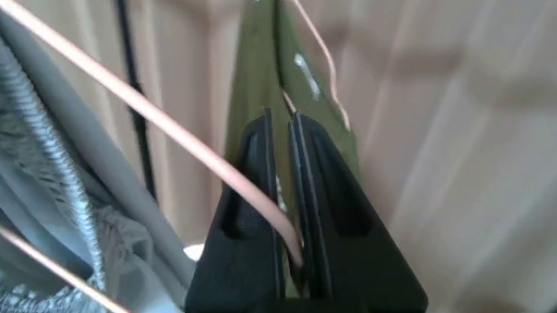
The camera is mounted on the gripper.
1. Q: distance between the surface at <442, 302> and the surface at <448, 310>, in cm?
4.0
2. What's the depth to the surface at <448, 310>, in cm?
107.6
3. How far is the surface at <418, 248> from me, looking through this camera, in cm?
90.5
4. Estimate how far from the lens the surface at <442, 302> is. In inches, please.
41.8
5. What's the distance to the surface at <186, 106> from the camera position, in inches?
33.5
